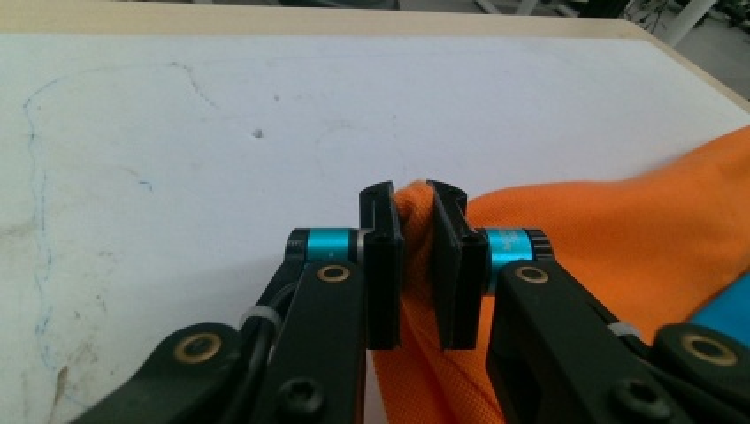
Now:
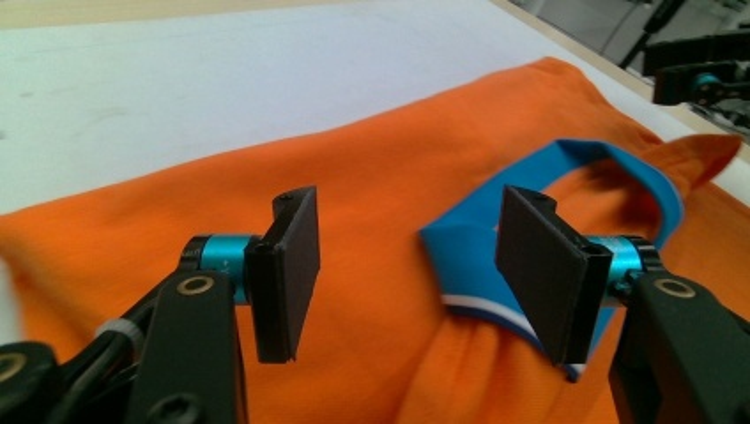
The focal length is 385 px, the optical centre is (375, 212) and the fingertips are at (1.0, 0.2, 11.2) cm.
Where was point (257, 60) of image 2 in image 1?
[451, 88]
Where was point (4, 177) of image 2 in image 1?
[266, 174]
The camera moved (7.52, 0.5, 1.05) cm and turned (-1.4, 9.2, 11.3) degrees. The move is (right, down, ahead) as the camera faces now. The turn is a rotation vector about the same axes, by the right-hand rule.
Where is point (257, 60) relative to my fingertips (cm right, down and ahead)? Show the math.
Same point in image 1: (451, 88)
Lens distortion: small
Corrected for the turn = (451, 88) rotated by (1.4, -9.2, -11.3) degrees = (363, 73)
Parallax in x = 363 - 257 = 106 px
Pixels from centre = 363 - 375 = -12 px
Depth = (focal length * move right - pixels from centre * move ahead) / parallax = (385 * 7.52 - (-12) * 1.05) / 106 = (2895.2 - (-12.6)) / 106 = 2907.8 / 106 = 27.4 cm
Right of the camera = (x - centre x) * depth / focal length = (257 - 375) * 27.4 / 385 = -8.4 cm
Down from the camera = (y - centre y) * depth / focal length = (60 - 212) * 27.4 / 385 = -10.8 cm
From the fingertips = (right, down, depth) - fingertips = (-8.4, -10.8, 27.4) - (1.0, 0.2, 11.2) = (-9.4, -11.0, 16.2) cm
Is that point where the fingertips would close? no
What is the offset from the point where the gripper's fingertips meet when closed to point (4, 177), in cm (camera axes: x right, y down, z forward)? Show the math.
Same point in image 1: (266, 174)
Lens distortion: small
Corrected for the turn = (266, 174) rotated by (1.4, -9.2, -11.3) degrees = (189, 192)
Parallax in x = 189 - 4 = 185 px
Pixels from centre = 189 - 375 = -186 px
Depth = (focal length * move right - pixels from centre * move ahead) / parallax = (385 * 7.52 - (-186) * 1.05) / 185 = (2895.2 - (-195.3)) / 185 = 3090.5 / 185 = 16.7 cm
Right of the camera = (x - centre x) * depth / focal length = (4 - 375) * 16.7 / 385 = -16.1 cm
Down from the camera = (y - centre y) * depth / focal length = (177 - 212) * 16.7 / 385 = -1.5 cm
From the fingertips = (right, down, depth) - fingertips = (-16.1, -1.5, 16.7) - (1.0, 0.2, 11.2) = (-17.1, -1.7, 5.5) cm
Is that point where the fingertips would close? no
